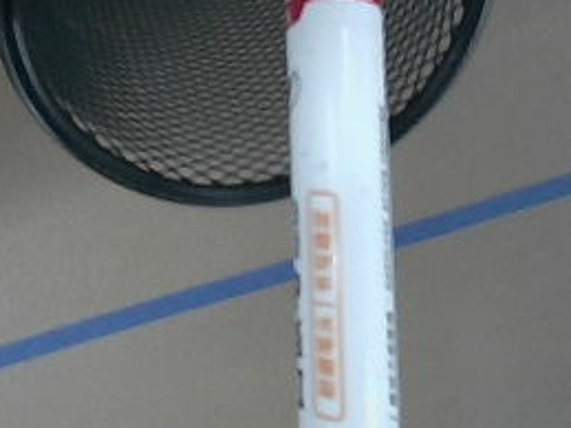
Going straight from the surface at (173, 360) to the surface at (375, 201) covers 25.5 cm.
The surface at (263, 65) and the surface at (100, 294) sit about 13.8 cm from each other.
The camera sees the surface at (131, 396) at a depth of 39.1 cm.
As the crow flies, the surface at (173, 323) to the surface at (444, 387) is 12.7 cm.
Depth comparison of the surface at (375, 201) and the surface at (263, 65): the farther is the surface at (263, 65).
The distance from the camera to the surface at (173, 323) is 37.3 cm.
